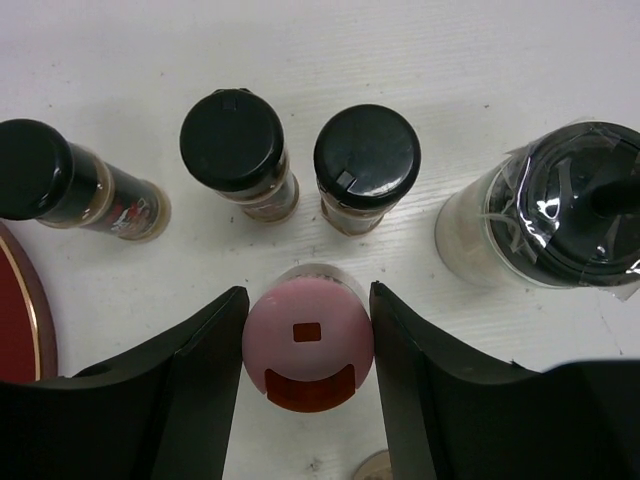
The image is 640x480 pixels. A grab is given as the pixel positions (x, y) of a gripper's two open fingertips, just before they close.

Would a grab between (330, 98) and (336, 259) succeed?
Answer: Yes

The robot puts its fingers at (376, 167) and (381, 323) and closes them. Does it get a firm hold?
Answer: No

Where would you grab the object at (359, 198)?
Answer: [[346, 260], [376, 94]]

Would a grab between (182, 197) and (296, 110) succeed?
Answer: Yes

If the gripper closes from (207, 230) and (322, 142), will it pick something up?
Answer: No

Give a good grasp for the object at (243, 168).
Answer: [[195, 225], [289, 94]]

